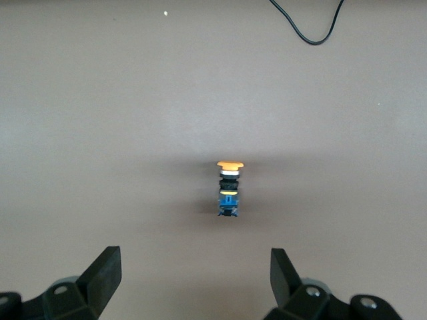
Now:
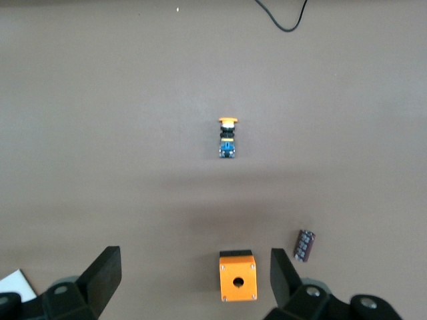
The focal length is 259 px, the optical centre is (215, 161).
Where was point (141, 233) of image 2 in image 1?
[113, 304]
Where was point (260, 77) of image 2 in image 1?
[275, 106]
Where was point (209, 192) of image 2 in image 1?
[203, 255]
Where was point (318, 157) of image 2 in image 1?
[351, 214]
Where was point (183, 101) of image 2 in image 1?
[171, 136]
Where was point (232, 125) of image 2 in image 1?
[236, 172]
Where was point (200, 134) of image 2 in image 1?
[193, 179]
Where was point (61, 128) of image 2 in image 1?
[11, 166]
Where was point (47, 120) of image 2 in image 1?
out of view
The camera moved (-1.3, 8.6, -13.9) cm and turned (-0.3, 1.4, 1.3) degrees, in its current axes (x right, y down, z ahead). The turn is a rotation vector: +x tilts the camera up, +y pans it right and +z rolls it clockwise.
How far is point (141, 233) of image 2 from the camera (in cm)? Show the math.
Same point in image 1: (113, 304)
Lens distortion: small
Corrected for the turn = (113, 304) rotated by (0.3, -1.4, -1.3) degrees = (109, 306)
Parallax in y = 306 - 233 = 73 px
Pixels from centre = 306 - 161 = 145 px
Depth = (focal length * move down - pixels from centre * move ahead) / parallax = (259 * 8.6 - 145 * (-13.9)) / 73 = (2227.4 - (-2015.5)) / 73 = 4242.9 / 73 = 58.1 cm
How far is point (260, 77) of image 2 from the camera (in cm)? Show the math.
Same point in image 1: (275, 106)
Lens distortion: small
Corrected for the turn = (275, 106) rotated by (0.3, -1.4, -1.3) degrees = (267, 104)
Parallax in y = 104 - 77 = 27 px
Pixels from centre = 104 - 161 = -57 px
Depth = (focal length * move down - pixels from centre * move ahead) / parallax = (259 * 8.6 - (-57) * (-13.9)) / 27 = (2227.4 - 792.3) / 27 = 1435.1 / 27 = 53.2 cm
